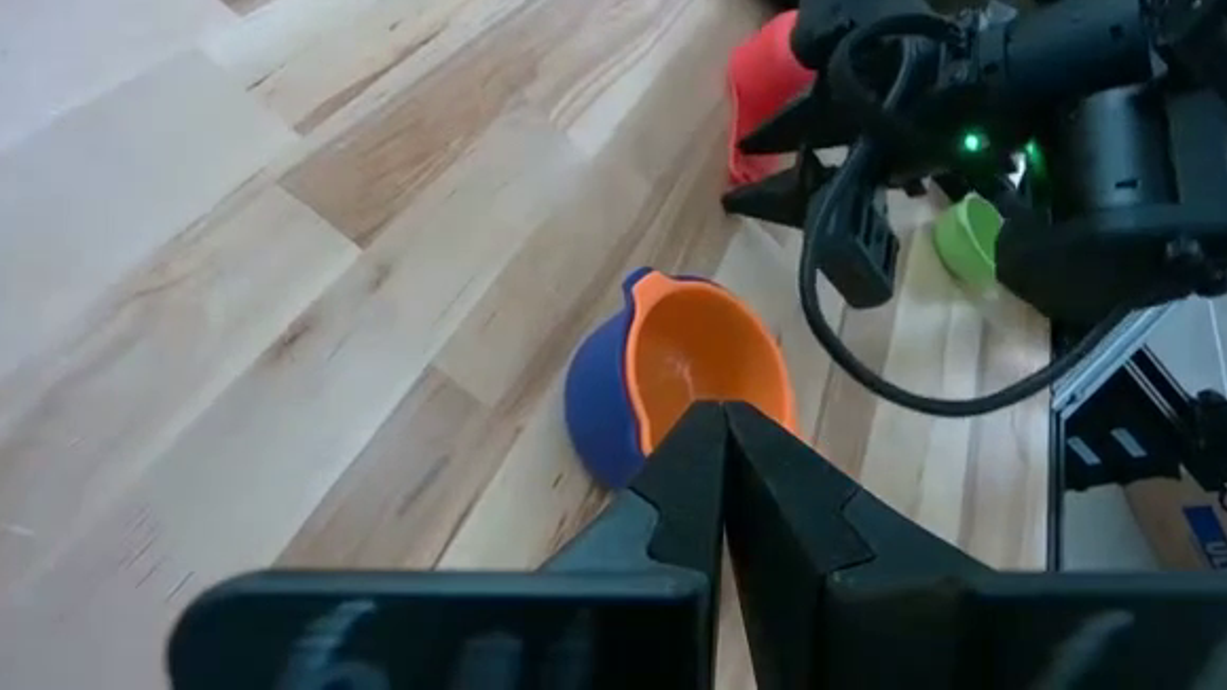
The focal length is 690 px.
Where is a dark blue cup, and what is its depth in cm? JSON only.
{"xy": [597, 398], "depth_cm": 25.6}
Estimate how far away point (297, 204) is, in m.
0.24
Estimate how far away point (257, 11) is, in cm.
26.2
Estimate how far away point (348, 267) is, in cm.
24.8
